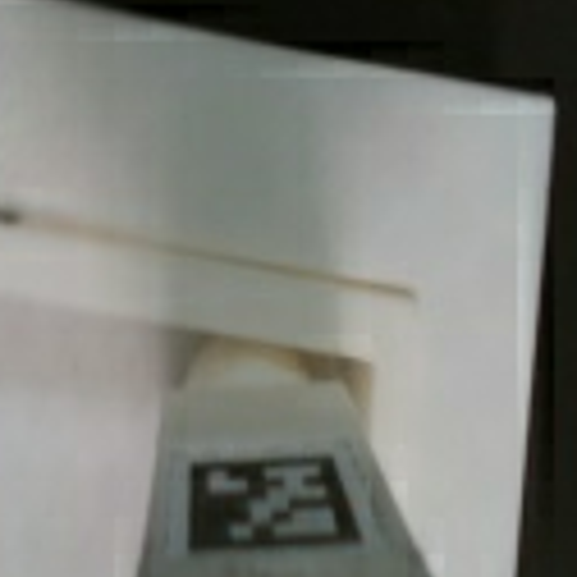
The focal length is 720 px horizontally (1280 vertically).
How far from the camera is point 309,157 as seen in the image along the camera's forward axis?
0.122 meters

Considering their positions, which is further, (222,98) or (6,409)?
(6,409)

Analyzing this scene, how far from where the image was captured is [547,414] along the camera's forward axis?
0.516 feet

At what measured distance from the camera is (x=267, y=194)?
123 mm

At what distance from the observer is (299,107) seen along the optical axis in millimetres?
121

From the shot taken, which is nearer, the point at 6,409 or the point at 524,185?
the point at 524,185

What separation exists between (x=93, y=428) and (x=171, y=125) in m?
0.048

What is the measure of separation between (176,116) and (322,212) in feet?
0.087

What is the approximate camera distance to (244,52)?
0.120 metres

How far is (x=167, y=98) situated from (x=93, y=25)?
0.046 feet

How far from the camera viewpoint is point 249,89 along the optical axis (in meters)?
0.121

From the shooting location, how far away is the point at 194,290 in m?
0.125

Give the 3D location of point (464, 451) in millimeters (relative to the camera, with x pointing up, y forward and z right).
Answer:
(-16, 127, 30)

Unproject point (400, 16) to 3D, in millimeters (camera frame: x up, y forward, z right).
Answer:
(31, 150, 22)

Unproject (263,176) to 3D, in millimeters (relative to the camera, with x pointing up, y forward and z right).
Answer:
(11, 123, -4)

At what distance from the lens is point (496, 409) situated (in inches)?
5.00

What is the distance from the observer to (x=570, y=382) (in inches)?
6.19

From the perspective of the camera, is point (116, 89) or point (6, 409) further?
point (6, 409)

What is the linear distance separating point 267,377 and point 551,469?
0.066 metres

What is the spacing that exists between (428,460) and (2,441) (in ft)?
0.289

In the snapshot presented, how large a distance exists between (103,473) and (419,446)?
0.220ft
